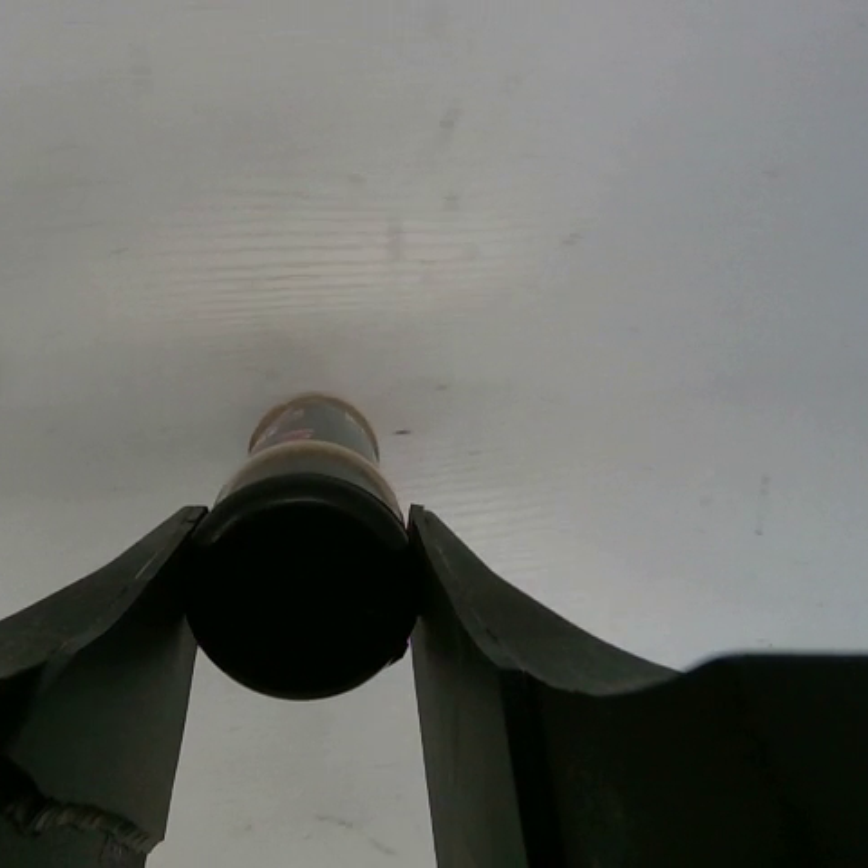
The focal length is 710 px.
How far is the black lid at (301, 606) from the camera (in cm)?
12.4
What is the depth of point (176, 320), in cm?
25.0
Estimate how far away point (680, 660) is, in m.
0.280
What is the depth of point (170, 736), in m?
0.113
